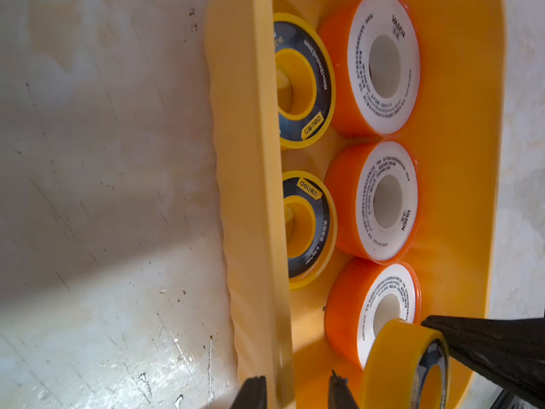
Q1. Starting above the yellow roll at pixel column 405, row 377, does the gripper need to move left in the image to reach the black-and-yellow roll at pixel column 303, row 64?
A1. Yes

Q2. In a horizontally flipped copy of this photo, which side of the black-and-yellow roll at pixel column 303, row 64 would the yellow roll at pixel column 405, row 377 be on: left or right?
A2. Left

